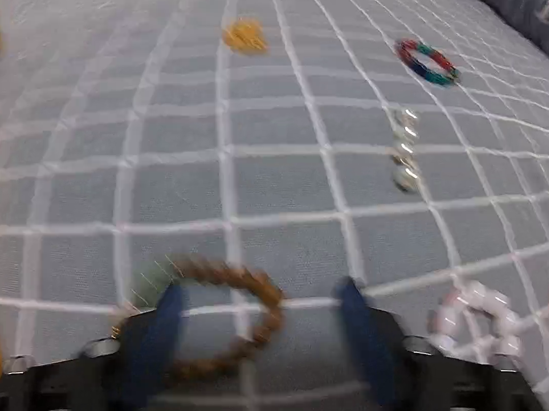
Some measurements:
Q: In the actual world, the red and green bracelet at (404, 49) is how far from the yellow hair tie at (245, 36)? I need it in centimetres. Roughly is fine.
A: 14cm
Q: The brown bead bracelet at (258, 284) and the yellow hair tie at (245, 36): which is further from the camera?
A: the yellow hair tie
